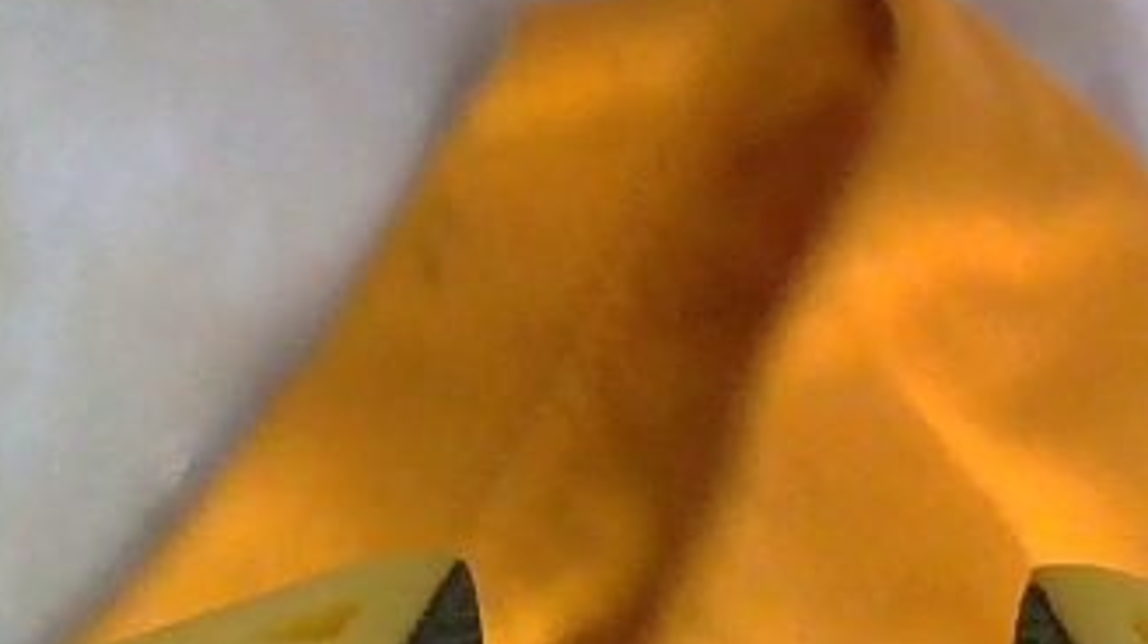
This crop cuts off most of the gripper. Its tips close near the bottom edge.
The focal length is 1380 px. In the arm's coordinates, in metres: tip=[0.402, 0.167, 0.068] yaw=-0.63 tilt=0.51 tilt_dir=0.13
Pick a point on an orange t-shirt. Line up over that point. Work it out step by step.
Orange t-shirt: pixel (796, 295)
Spot straight below the gripper: (579, 433)
Offset right in the picture ≈ 0.017 m
Offset up in the picture ≈ 0.015 m
Picture right, in the arm's axes = (cos(yaw), sin(yaw)) = (cos(-0.63), sin(-0.63)) = (0.808, -0.589)
Picture up, in the arm's axes = (-sin(yaw), cos(yaw)) = (0.589, 0.808)
Move = offset right × picture right + offset up × picture up = 0.017 × (0.808, -0.589) + 0.015 × (0.589, 0.808) = (0.023, 0.002) m
Goal = tip + move = (0.402, 0.167) + (0.023, 0.002) = (0.425, 0.169) m
Distance to move = √(0.023² + 0.002²) = 0.023 m
Lined up to begin with (within 0.02 m)? 0.023 ≥ 0.02, so no
